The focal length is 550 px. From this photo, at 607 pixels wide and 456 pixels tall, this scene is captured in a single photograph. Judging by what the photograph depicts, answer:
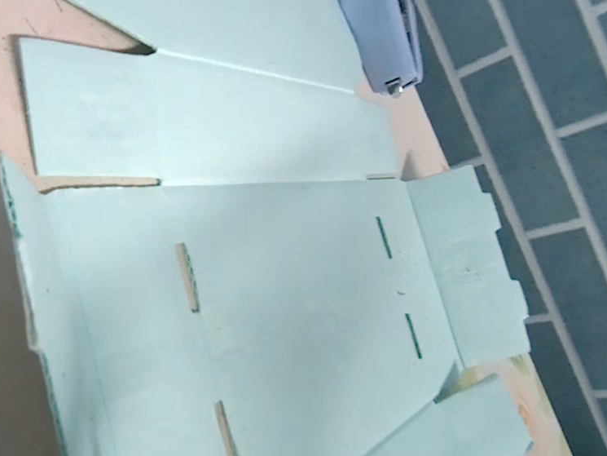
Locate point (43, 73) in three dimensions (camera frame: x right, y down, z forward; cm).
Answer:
(-7.0, -3.9, 13.6)

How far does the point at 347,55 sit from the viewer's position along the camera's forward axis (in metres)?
0.328

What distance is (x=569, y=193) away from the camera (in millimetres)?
482

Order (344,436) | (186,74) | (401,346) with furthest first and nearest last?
(401,346), (344,436), (186,74)

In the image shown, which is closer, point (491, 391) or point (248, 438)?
point (248, 438)

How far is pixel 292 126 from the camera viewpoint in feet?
0.828

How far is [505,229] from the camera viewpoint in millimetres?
509

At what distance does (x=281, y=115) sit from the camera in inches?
9.69

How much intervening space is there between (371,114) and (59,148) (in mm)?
224

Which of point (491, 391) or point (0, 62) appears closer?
point (0, 62)

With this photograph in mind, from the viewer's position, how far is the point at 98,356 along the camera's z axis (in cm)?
13.2

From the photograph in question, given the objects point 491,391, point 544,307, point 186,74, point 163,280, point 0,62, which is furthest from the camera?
point 544,307

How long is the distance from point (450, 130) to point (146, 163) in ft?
1.215

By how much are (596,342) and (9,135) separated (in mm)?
489

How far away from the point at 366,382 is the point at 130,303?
0.127m

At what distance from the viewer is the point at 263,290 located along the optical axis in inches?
7.88

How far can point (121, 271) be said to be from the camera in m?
0.146

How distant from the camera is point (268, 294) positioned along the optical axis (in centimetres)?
20.2

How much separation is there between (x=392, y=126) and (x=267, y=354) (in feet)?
0.666

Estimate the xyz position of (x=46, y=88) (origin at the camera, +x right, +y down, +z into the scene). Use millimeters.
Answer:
(-69, -35, 135)

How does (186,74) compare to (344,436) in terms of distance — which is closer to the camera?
(186,74)

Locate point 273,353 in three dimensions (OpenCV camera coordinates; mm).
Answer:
(-12, 41, 195)

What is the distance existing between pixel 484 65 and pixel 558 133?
0.067 m
